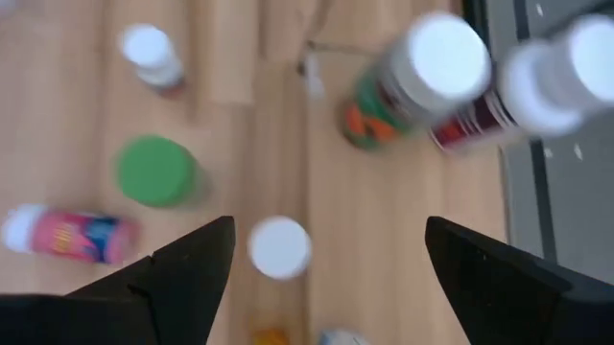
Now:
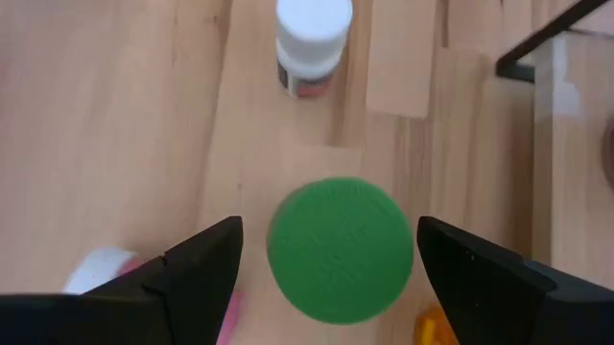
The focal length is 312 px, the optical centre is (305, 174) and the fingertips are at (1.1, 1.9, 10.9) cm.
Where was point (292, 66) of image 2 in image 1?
[147, 79]
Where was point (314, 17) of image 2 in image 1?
[150, 53]
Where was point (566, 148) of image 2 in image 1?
[317, 117]
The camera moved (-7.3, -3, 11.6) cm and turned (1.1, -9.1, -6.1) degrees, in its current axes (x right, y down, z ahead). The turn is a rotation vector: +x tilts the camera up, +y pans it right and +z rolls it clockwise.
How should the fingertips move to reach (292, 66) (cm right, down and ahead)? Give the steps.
Same point in image 1: (147, 79)
Lens distortion: small
Without the rotation = (147, 79) rotated by (-1.1, 9.1, 6.1) degrees = (215, 78)
Shift in x = 215 − 292 = -77 px
Pixels from centre = 215 − 305 = -90 px
Depth = (focal length × move right − pixels from centre × move ahead) / shift = (312 × (-7.3) − (-90) × 11.6) / (-77) = (-2277.6 − (-1044)) / (-77) = -1233.6 / (-77) = 16.0 cm
Right of the camera = (x − centre x) × depth / focal length = (292 − 305) × 16.0 / 312 = -0.7 cm
Down from the camera = (y − centre y) × depth / focal length = (66 − 174) × 16.0 / 312 = -5.5 cm
Offset = (right, down, depth) − fingertips = (-0.7, -5.5, 16.0) − (1.1, 1.9, 10.9) = (-1.8, -7.4, 5.1) cm
Between the fingers? no
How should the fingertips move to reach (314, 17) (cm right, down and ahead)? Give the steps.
Same point in image 1: (150, 53)
Lens distortion: small
Without the rotation = (150, 53) rotated by (-1.1, 9.1, 6.1) degrees = (221, 55)
Shift in x = 221 − 314 = -93 px
Pixels from centre = 221 − 305 = -84 px
Depth = (focal length × move right − pixels from centre × move ahead) / shift = (312 × (-7.3) − (-84) × 11.6) / (-93) = (-2277.6 − (-974.4)) / (-93) = -1303.2 / (-93) = 14.0 cm
Right of the camera = (x − centre x) × depth / focal length = (314 − 305) × 14.0 / 312 = 0.4 cm
Down from the camera = (y − centre y) × depth / focal length = (17 − 174) × 14.0 / 312 = -7.0 cm
Offset = (right, down, depth) − fingertips = (0.4, -7.0, 14.0) − (1.1, 1.9, 10.9) = (-0.7, -8.9, 3.1) cm
Between the fingers? no
